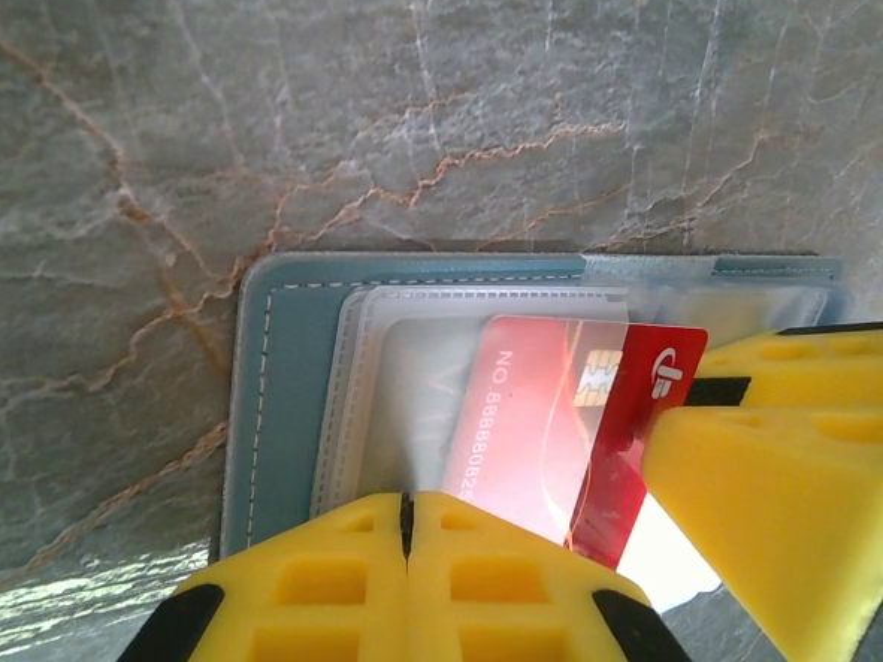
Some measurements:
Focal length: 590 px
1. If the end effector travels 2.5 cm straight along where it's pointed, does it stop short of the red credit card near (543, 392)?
no
